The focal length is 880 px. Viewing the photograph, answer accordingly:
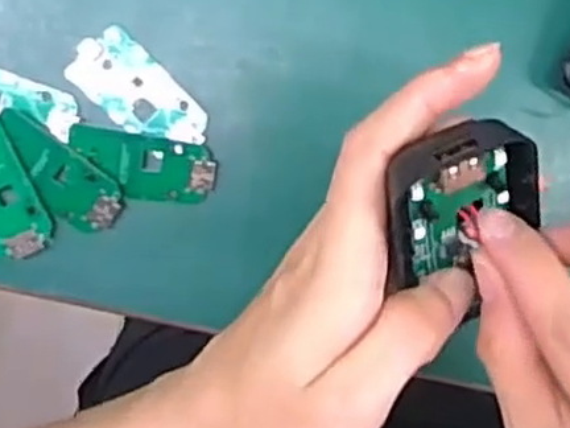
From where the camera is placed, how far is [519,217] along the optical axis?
24.3cm

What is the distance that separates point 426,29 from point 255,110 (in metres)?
0.09

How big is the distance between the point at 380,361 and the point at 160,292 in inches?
7.40

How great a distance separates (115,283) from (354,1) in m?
0.17

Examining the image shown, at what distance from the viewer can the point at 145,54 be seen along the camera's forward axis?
39.1 centimetres

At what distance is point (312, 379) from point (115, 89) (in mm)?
202

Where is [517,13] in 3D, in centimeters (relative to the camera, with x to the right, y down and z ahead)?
(10.6, -9.1, 39.1)

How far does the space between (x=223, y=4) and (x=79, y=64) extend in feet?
0.22

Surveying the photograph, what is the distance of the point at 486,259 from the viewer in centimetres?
24.0

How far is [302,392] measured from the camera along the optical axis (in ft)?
0.78

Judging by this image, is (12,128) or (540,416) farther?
(12,128)

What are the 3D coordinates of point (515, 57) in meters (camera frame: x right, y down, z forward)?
(0.105, -0.071, 0.393)

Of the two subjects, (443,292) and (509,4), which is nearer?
(443,292)

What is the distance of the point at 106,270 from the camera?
1.326 ft

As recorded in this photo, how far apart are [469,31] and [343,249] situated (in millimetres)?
199

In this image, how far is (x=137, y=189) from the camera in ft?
1.30

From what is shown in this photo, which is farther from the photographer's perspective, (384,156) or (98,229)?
(98,229)

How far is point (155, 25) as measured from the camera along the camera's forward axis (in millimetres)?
389

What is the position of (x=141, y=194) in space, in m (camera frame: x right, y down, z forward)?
(-0.063, -0.009, 0.398)

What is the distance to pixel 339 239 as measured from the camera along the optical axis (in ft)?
0.77

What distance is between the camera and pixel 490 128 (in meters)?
0.23
